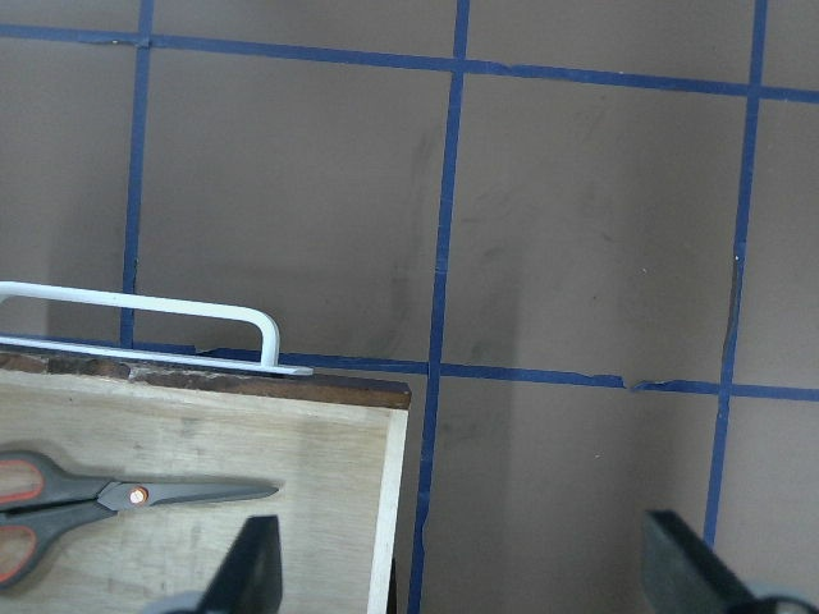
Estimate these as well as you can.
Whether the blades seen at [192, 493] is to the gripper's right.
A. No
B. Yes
A

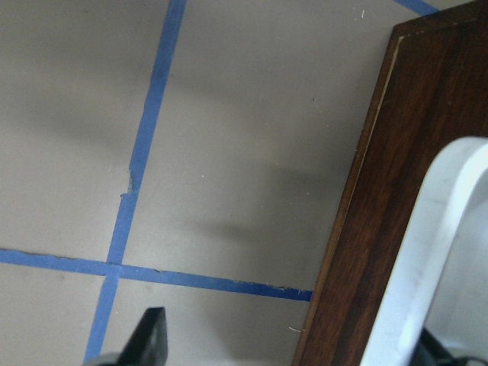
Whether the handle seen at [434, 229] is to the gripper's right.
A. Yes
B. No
A

